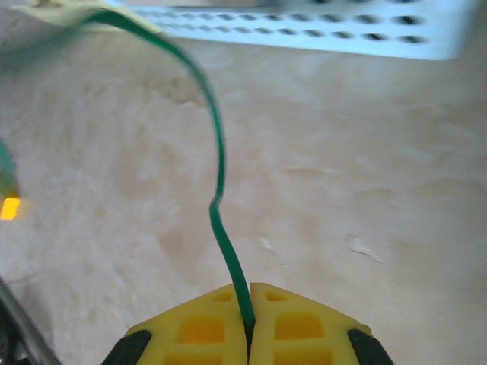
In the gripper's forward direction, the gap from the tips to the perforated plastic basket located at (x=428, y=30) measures 2.1 in.
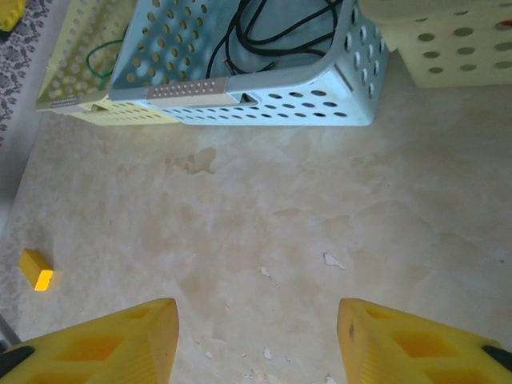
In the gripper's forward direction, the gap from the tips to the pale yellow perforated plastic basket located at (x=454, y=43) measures 3.6 in.
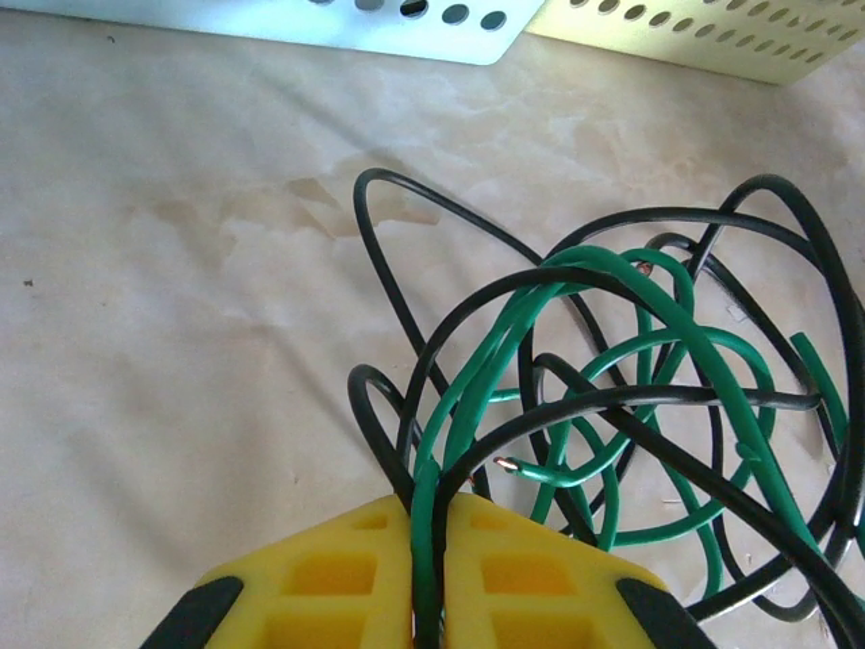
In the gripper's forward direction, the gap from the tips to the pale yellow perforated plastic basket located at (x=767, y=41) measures 8.6 in.
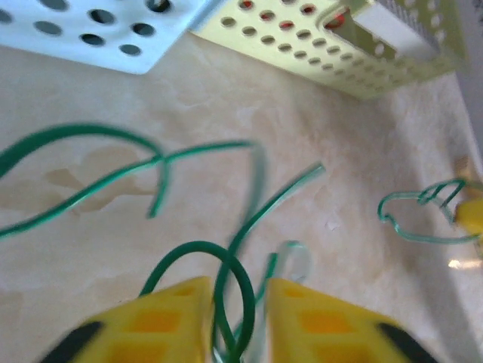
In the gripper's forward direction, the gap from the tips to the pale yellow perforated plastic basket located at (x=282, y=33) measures 5.1 in.
